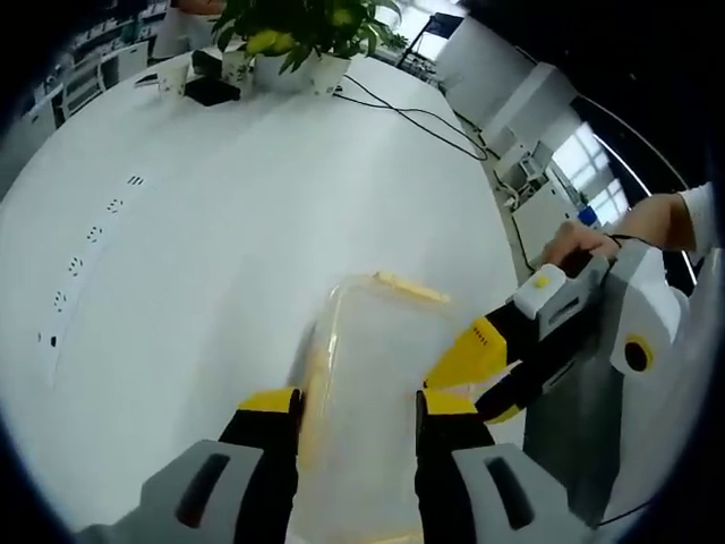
How far back from the lens is the surface at (534, 316)? A rough figure will do. Use a full sentence. Looking through the camera, the surface at (534, 316) is about 94 millimeters away.
From where this photo was taken, how far away is the surface at (402, 105)? A rough figure will do. Use a full sentence. The camera is separated from the surface at (402, 105) by 581 millimeters.
Which is the more distant of the surface at (442, 271) and the surface at (206, 270)? Use a full sentence. Of the surface at (442, 271) and the surface at (206, 270), the one farther from the camera is the surface at (442, 271).
How far from the camera would you say the surface at (389, 189) is? A rough figure will do. Use a full sentence. The camera sees the surface at (389, 189) at a depth of 326 millimeters.
Please compare the surface at (501, 280) and the surface at (438, 387) and say which is nearer to the camera. Use a full sentence. Comparing the surface at (501, 280) and the surface at (438, 387), the smaller distance from the camera belongs to the surface at (438, 387).
What's the 3D distance the surface at (402, 105) to the surface at (501, 280)? A rough figure will do. Use a full sentence. The distance separating the surface at (402, 105) and the surface at (501, 280) is roughly 592 millimeters.
